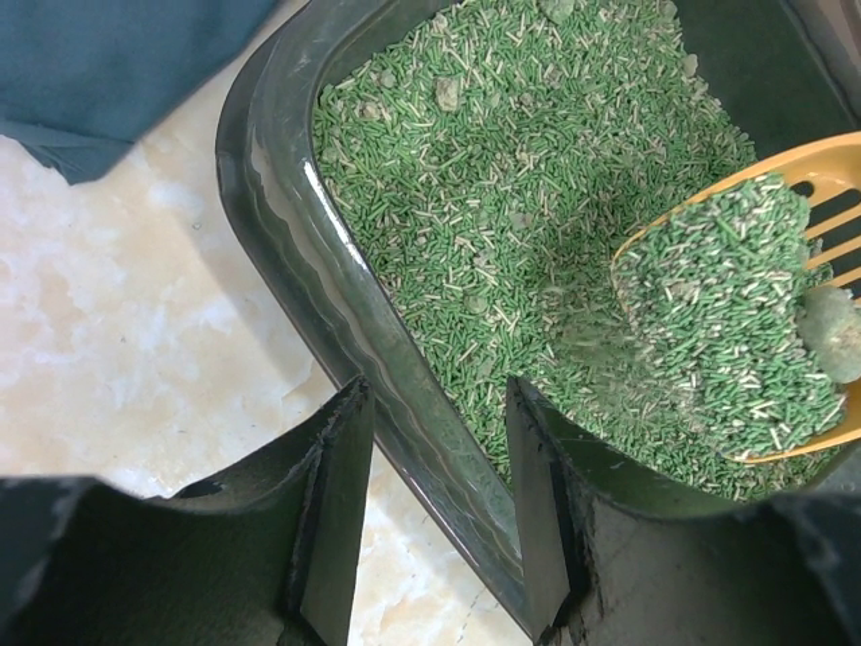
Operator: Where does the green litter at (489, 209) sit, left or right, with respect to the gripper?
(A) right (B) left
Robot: (A)
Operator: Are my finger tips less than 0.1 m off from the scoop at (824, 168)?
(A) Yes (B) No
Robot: (B)
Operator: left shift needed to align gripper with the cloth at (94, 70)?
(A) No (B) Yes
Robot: (B)
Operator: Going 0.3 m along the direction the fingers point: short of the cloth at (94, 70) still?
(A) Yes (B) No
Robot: (B)
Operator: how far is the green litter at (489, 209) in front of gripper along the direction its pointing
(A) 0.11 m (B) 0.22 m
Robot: (A)
